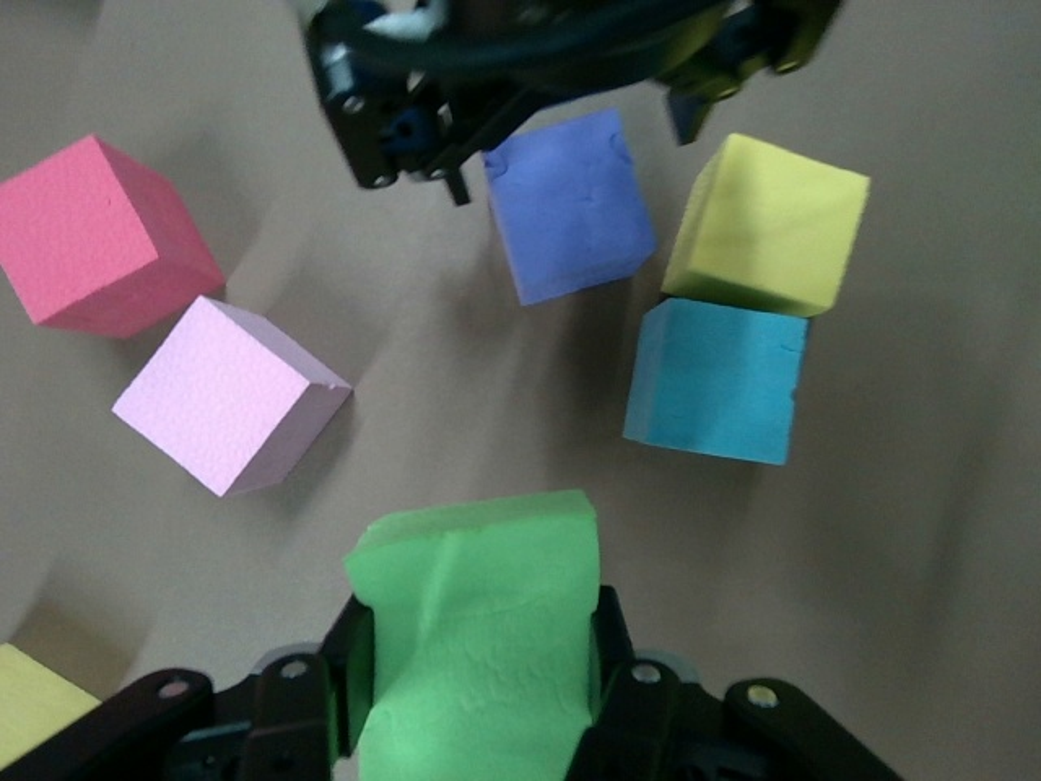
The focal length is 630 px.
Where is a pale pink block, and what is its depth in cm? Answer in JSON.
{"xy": [233, 399], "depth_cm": 25.7}
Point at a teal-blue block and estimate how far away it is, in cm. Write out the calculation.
Location: (718, 366)
Edge pixels: (703, 453), (727, 307)
Span in pixels = √((727 − 703)² + (453 − 307)²) = 148 px
Actual span ≈ 6.1 cm
Distance from the camera = focal length × actual span / span in pixels = 630 × 6.1 / 148 = 26.0 cm
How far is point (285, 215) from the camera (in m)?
0.321
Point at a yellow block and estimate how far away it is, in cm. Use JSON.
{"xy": [41, 703], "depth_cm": 29.6}
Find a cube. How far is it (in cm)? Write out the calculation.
Location: (768, 231)
Edge pixels: (744, 307), (794, 153)
Span in pixels = √((794 − 744)² + (307 − 153)²) = 162 px
Actual span ≈ 6.5 cm
Distance from the camera = focal length × actual span / span in pixels = 630 × 6.5 / 162 = 25.3 cm
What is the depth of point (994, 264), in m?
0.317
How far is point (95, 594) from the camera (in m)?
0.317
